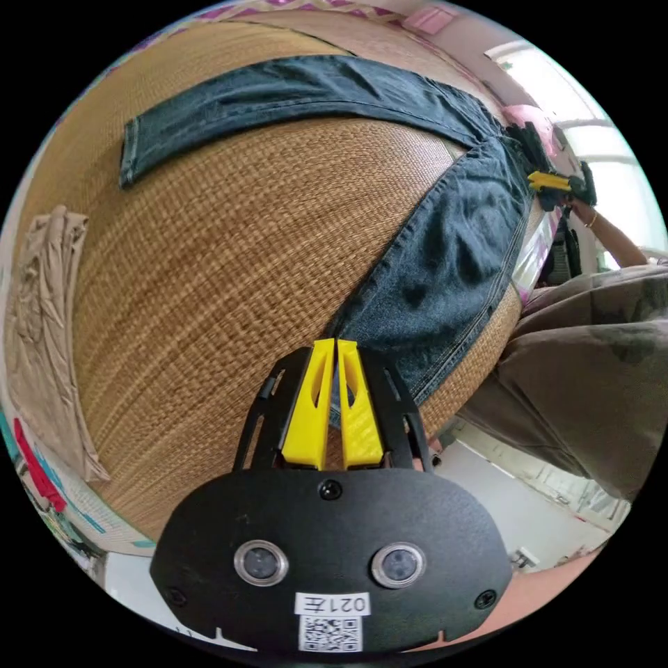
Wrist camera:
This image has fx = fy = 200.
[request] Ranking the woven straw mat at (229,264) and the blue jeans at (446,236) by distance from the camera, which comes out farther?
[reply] The blue jeans
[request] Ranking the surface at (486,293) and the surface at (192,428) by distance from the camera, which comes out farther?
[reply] The surface at (486,293)
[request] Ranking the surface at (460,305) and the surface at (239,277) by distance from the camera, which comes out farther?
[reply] The surface at (460,305)
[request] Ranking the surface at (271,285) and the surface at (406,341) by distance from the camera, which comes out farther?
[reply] The surface at (406,341)
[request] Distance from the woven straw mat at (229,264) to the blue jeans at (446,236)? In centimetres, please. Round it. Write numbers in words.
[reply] Thirty centimetres
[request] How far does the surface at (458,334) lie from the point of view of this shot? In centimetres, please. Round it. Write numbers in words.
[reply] Twenty-eight centimetres
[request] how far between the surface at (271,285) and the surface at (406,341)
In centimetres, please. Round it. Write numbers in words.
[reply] Eighteen centimetres
